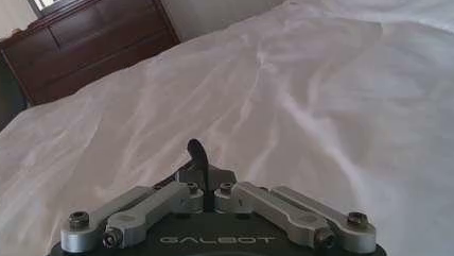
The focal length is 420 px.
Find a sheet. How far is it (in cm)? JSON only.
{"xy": [372, 95], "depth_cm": 52.6}
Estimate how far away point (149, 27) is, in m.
2.797
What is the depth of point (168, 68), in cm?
114.0
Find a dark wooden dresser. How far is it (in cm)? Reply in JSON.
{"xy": [116, 28], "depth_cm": 278.9}
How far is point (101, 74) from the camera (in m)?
2.877
